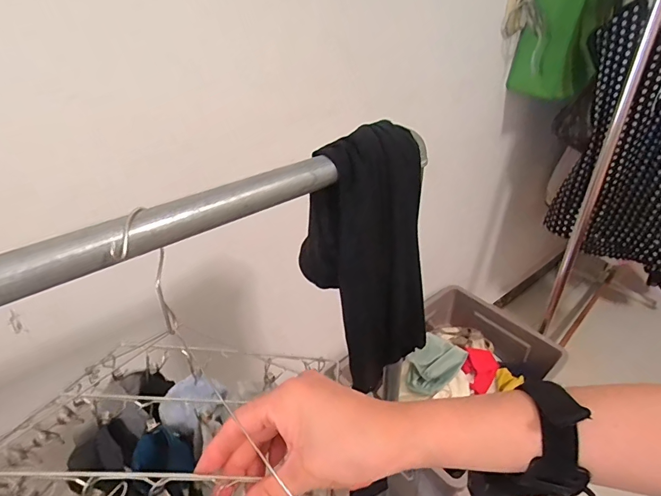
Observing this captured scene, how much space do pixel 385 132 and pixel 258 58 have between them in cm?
44.7

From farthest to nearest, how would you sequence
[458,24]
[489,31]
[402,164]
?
[458,24], [489,31], [402,164]

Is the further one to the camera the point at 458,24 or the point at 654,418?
the point at 458,24

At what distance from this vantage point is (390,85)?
1315mm

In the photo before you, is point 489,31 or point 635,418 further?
point 489,31

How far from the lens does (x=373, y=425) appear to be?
0.25 meters

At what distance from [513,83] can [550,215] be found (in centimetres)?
38.7

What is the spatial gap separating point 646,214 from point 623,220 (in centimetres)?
5.9

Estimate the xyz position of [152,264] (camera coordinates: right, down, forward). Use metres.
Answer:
(-0.270, 0.025, 0.670)

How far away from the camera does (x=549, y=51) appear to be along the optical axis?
963 millimetres

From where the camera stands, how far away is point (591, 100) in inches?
38.66

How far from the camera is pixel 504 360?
1.18m

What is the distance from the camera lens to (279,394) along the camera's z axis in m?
0.27

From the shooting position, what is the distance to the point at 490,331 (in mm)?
1183

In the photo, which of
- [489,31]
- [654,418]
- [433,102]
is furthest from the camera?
[433,102]

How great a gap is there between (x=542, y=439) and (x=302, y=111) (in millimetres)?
610

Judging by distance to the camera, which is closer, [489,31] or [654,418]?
[654,418]

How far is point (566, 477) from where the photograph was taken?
0.786ft

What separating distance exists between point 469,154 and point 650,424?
1084 mm

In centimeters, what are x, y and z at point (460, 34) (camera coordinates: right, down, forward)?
(33.8, -55.3, 105.9)

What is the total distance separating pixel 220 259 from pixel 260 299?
0.12m

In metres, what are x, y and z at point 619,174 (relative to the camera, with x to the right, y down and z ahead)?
(0.719, -0.183, 0.979)

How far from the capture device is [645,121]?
93.8cm
